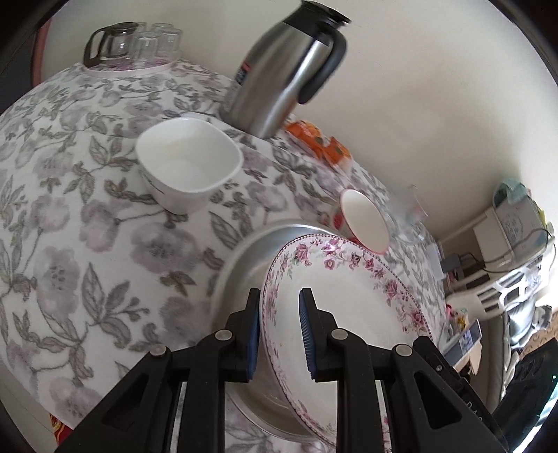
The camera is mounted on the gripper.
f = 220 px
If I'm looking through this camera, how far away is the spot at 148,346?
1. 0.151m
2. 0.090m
1. 0.151m
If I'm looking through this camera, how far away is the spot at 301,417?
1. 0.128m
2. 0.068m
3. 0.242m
2. 0.068m
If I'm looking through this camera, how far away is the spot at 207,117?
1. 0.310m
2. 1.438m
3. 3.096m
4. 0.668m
1. 0.310m
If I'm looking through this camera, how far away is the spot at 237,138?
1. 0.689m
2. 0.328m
2. 0.328m
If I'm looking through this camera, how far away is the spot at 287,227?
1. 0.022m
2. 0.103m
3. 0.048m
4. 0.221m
4. 0.221m
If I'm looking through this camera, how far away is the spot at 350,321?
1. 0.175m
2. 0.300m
1. 0.175m
